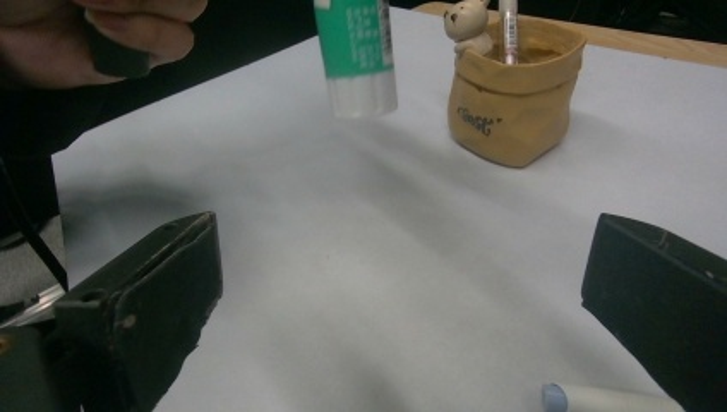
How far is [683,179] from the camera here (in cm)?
22.9

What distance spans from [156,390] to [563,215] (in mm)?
227

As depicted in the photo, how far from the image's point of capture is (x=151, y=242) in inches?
2.80

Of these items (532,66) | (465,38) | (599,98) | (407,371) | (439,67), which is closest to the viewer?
(407,371)

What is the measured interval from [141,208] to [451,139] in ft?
0.85

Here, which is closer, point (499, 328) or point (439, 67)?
point (499, 328)

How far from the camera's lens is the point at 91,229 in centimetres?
29.7

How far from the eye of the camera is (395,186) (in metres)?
0.27

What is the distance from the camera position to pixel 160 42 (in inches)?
6.61

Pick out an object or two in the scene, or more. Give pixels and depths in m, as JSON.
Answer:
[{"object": "tan pen pouch", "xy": [515, 91], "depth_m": 0.223}]

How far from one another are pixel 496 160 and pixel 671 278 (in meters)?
0.21

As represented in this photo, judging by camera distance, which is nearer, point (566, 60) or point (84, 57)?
point (84, 57)

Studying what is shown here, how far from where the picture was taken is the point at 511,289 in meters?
0.20

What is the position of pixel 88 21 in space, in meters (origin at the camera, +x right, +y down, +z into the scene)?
(-0.121, -0.081, 0.163)

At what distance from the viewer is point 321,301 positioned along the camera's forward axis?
0.690ft

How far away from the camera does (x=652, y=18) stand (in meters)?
1.65

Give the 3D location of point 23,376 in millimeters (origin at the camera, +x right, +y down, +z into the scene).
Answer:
(-45, 23, 49)

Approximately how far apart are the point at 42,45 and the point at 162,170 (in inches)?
7.11
